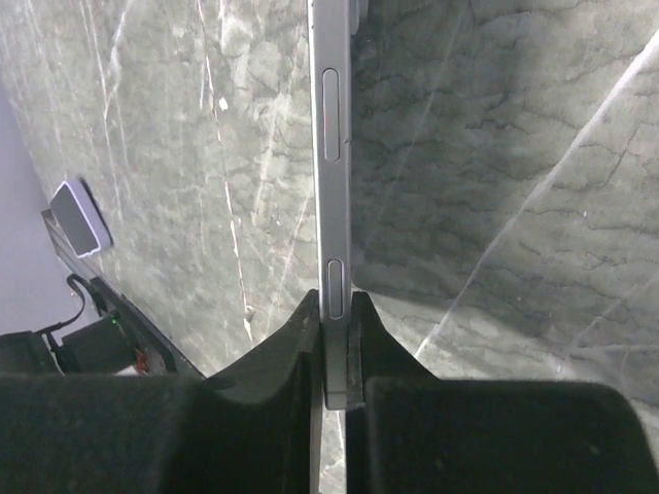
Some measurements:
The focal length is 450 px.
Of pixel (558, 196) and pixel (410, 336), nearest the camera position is pixel (558, 196).
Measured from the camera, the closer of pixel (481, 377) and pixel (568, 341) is pixel (568, 341).
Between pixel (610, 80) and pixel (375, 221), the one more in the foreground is pixel (610, 80).
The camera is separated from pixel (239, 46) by 7.3in.
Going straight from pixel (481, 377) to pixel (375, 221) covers 2.7in.
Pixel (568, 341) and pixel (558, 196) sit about 1.7in from each other.
